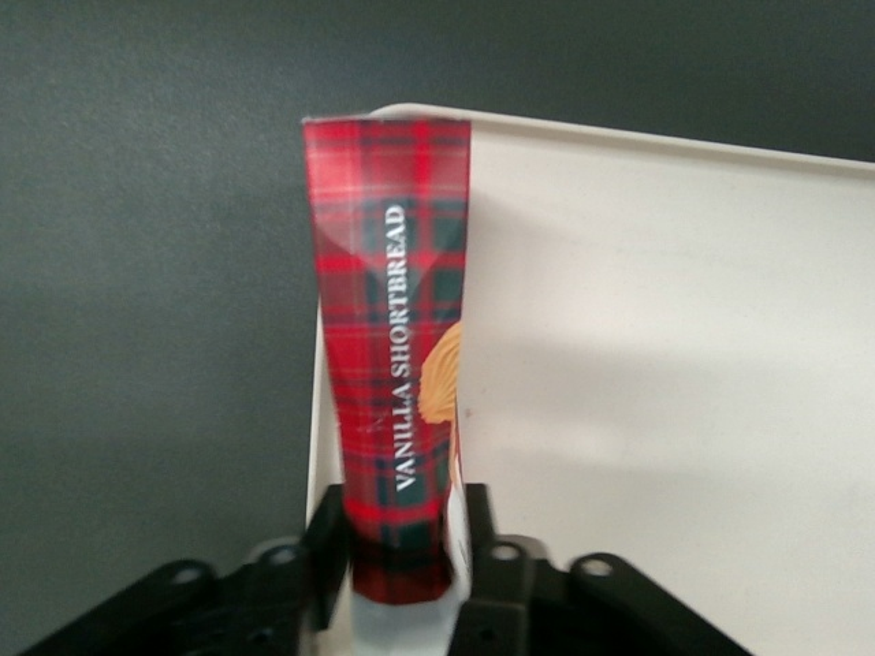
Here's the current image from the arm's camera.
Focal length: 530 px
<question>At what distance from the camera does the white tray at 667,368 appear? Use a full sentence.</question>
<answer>The distance from the camera to the white tray at 667,368 comes out to 235mm.</answer>
